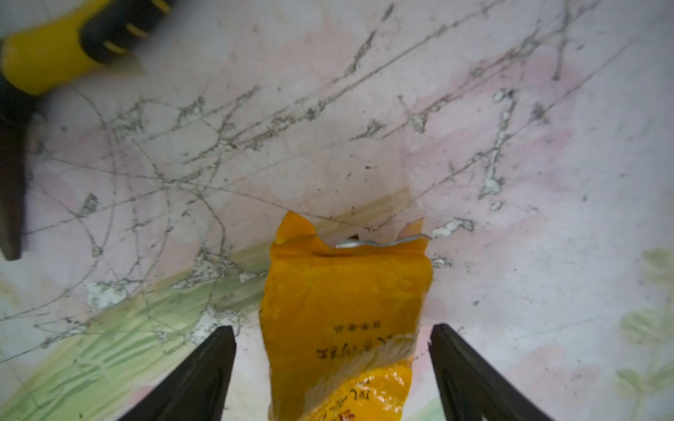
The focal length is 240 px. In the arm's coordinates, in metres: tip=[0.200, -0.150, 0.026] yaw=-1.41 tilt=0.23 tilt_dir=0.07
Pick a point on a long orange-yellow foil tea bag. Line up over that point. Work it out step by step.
Long orange-yellow foil tea bag: pixel (342, 301)
Spot straight below the gripper: (332, 338)
Error right in the image: about 0.003 m
Error up in the image: about 0.026 m
Image right, in the arm's axes = (cos(yaw), sin(yaw)) = (cos(-1.41), sin(-1.41)) = (0.160, -0.987)
Image up, in the arm's axes = (-sin(yaw), cos(yaw)) = (0.987, 0.160)
Move = error right * image right + error up * image up = 0.003 * (0.160, -0.987) + 0.026 * (0.987, 0.160) = (0.026, 0.001) m
New position = tip + move = (0.200, -0.150) + (0.026, 0.001) = (0.226, -0.149) m
Length of the move = sqrt(0.026^2 + 0.001^2) = 0.026 m
Already lined up (within 0.02 m)? 0.026 >= 0.02, so no
